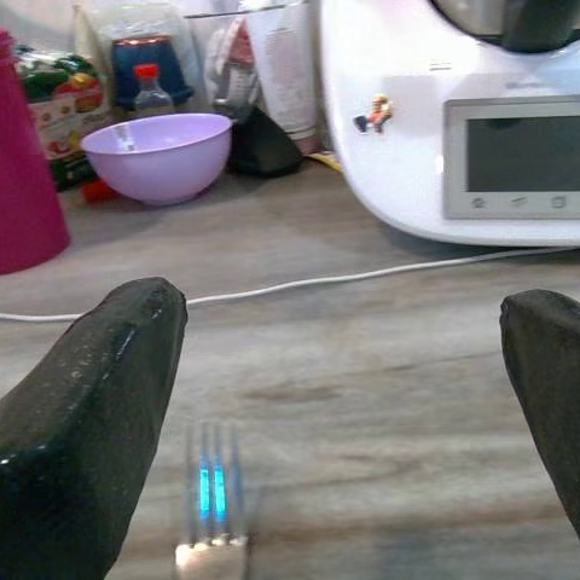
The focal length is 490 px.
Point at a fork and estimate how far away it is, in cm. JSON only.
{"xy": [212, 552], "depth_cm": 17.0}
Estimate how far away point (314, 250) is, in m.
0.365
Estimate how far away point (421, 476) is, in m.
0.192
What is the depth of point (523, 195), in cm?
31.3
